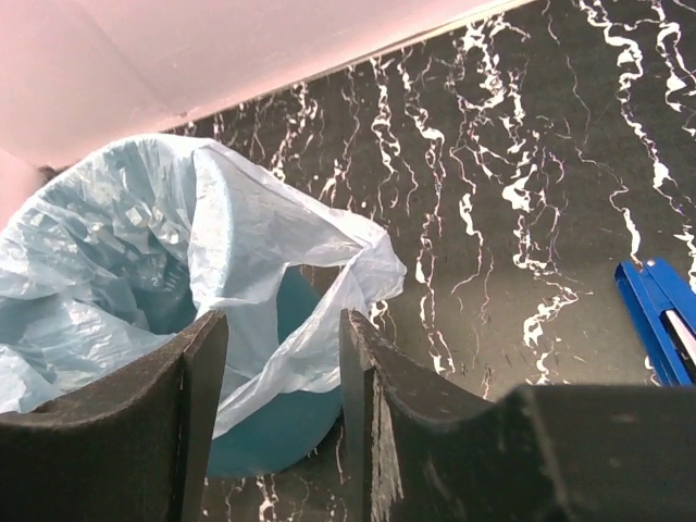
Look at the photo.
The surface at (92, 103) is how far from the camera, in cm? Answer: Around 80.2 cm
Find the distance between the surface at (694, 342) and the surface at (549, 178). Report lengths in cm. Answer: Around 20.5 cm
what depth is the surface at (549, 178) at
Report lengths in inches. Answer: Around 20.2 in
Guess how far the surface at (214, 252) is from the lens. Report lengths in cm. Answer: Around 25.9 cm
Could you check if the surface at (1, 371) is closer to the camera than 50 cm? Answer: Yes
